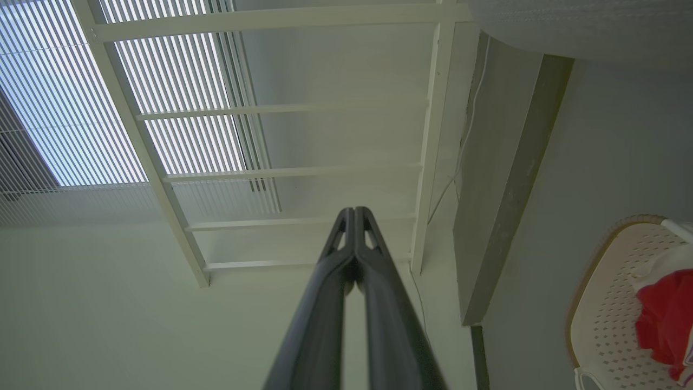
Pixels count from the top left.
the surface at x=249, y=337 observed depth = 984 mm
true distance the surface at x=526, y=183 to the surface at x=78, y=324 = 1683 mm
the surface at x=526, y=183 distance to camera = 680 mm
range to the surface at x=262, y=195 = 997 mm
